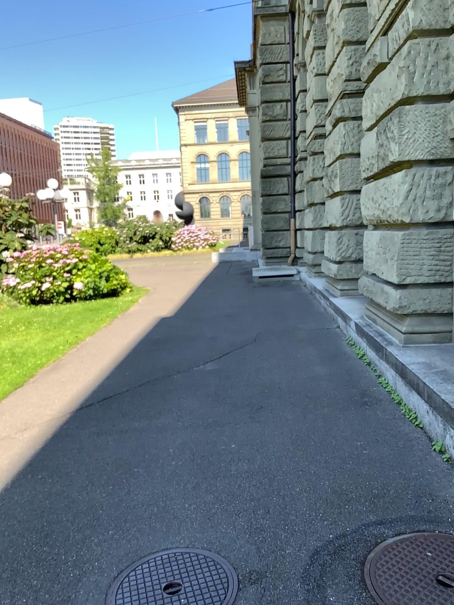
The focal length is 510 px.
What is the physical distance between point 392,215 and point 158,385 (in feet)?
8.80

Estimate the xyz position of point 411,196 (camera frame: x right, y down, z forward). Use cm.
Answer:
(158, -85, 432)

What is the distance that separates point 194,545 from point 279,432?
1.34m

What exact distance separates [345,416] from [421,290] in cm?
130

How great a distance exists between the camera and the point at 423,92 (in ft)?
13.7

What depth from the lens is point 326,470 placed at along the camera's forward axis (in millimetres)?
3031

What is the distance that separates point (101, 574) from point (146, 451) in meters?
1.20

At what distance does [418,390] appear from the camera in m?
3.67

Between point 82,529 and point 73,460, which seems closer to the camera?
point 82,529

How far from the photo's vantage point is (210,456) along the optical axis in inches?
131

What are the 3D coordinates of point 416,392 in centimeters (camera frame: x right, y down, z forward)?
(139, 71, 371)

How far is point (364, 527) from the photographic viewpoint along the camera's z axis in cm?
244

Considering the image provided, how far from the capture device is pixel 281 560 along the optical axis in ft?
7.39

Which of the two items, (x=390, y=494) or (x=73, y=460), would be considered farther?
(x=73, y=460)

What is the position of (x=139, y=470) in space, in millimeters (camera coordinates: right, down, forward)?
(-543, 1095, 3182)

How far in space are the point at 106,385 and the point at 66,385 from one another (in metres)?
0.39

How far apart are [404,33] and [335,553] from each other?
416cm

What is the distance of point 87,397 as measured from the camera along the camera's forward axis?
465 centimetres

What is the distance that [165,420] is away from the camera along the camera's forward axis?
397cm

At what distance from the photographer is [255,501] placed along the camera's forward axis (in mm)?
2752
